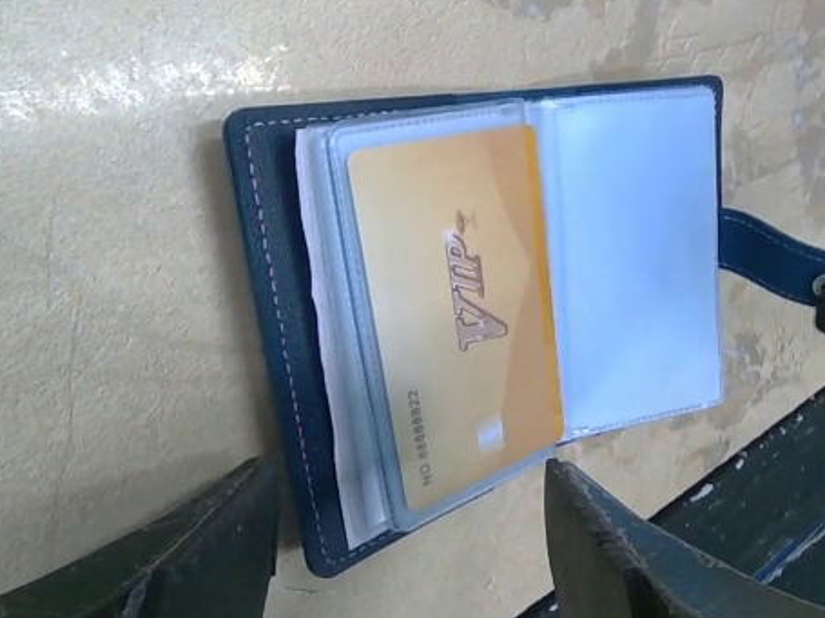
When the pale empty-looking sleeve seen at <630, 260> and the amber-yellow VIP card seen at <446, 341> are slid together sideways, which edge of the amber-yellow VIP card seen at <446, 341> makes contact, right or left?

right

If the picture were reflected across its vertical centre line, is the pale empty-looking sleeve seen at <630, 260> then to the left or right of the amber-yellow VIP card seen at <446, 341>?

left

